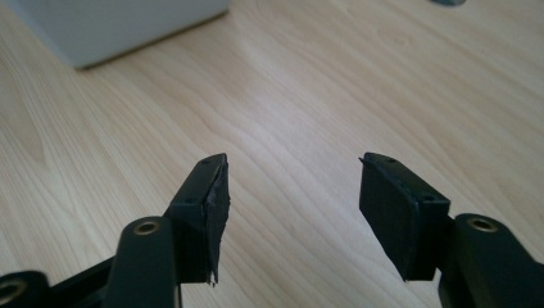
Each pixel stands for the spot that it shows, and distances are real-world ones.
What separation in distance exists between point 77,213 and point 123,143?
56 mm

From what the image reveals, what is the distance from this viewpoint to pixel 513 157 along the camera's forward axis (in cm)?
20.7

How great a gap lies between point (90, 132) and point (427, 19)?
1.052 feet

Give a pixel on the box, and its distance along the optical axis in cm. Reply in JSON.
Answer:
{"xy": [116, 25], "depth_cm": 21.9}

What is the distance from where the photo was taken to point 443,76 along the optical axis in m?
0.24

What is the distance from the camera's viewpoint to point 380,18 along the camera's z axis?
273mm

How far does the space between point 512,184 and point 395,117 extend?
0.09 meters

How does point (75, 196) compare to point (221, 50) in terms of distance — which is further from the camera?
point (221, 50)

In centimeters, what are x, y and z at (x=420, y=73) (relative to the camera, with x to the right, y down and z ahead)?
(13.0, -7.0, 24.2)

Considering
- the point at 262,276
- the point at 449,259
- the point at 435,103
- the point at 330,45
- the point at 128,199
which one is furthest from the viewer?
the point at 330,45

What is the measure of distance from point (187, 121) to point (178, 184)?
0.05 m

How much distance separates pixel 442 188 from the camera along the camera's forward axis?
19.5cm

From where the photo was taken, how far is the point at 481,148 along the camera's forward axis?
21.0 cm

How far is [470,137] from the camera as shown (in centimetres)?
21.4

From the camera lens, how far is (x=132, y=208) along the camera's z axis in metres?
0.19

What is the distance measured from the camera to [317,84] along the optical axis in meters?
0.23

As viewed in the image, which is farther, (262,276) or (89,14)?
(89,14)

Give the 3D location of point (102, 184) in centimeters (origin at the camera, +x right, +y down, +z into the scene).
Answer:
(-11.8, 2.1, 19.3)
